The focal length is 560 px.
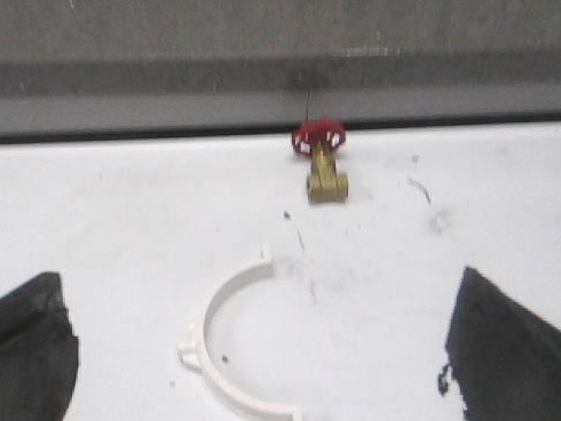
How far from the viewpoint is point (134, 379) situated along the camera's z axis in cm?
36.9

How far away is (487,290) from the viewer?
100 mm

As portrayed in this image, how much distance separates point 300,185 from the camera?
0.504 meters

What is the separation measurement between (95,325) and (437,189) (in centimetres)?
30.9

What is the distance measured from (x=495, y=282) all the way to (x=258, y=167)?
0.732 ft

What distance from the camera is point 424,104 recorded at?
55.3 cm

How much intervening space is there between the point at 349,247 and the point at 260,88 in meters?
0.172

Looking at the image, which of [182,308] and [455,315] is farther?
[182,308]

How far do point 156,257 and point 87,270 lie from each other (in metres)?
0.052

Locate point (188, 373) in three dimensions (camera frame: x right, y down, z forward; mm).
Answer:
(-61, 107, 374)

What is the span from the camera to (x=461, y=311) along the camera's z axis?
4.24 inches

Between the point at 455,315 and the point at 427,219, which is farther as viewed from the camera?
the point at 427,219

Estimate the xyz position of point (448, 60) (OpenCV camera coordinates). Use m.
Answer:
(0.152, -0.137, 0.511)

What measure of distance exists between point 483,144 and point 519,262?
149mm

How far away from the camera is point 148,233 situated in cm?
45.7

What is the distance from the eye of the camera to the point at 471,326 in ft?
0.341

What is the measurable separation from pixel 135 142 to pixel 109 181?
58mm

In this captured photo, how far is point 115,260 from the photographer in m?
0.436

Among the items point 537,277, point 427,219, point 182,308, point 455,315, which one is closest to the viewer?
point 455,315

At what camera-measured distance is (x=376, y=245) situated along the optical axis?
0.458m

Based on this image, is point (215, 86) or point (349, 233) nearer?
point (349, 233)

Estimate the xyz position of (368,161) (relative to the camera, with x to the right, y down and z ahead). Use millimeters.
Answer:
(83, -46, 530)

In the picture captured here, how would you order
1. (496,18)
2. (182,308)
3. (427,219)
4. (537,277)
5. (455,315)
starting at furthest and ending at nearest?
(496,18)
(427,219)
(537,277)
(182,308)
(455,315)
